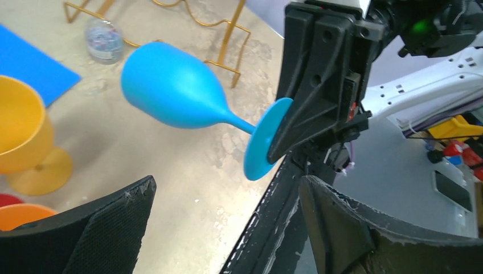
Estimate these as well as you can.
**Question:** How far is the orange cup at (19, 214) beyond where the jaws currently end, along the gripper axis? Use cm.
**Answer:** 0.8 cm

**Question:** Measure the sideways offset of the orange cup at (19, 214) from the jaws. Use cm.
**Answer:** Left: 17.9 cm

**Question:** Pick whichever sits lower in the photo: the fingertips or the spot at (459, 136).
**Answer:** The fingertips

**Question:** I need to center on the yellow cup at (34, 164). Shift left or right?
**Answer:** Left

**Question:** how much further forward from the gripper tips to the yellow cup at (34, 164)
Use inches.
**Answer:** 2.9 in

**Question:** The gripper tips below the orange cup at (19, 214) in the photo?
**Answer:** No

